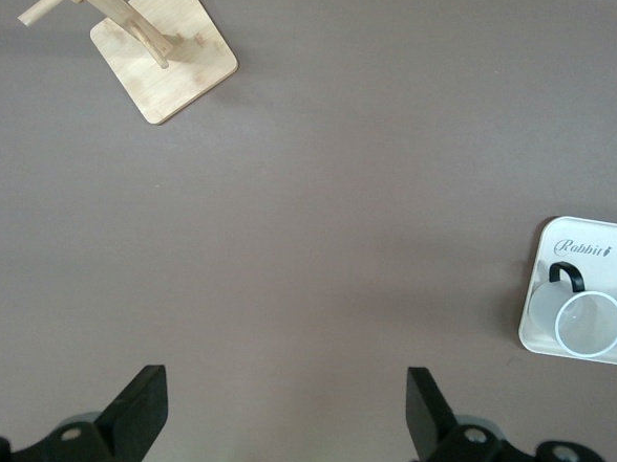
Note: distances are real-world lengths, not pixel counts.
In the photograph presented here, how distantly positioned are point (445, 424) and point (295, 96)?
55.8cm

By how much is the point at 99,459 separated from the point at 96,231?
616mm

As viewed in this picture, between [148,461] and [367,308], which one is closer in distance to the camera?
[367,308]

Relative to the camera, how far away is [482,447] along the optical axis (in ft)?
0.323

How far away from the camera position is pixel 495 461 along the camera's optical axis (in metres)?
0.096

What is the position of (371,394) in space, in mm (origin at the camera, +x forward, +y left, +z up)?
(666, -105, -271)

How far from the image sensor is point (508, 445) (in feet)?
0.346

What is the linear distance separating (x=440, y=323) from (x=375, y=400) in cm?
16.9

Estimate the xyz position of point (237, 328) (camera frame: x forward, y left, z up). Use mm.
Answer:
(656, 114, -158)

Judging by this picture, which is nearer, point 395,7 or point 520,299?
point 395,7

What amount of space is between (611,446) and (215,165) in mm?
800

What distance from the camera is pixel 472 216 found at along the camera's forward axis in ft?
2.048

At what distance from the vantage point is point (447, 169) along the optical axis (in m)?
0.616

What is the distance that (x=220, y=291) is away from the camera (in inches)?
25.51

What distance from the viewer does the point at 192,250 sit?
64.0 cm

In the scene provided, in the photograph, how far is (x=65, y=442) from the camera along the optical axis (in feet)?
0.335

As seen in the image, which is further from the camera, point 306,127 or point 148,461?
point 148,461

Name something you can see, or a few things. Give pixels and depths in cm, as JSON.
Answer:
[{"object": "cup", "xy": [587, 323], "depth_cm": 59.8}, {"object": "tray", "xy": [539, 327], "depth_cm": 61.5}]
